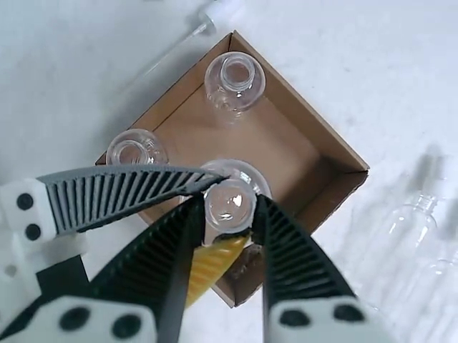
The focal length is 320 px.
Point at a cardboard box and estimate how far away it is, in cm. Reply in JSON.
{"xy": [309, 166], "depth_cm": 30.7}
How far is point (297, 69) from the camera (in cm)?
30.7
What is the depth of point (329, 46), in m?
0.310
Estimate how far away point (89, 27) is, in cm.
30.0
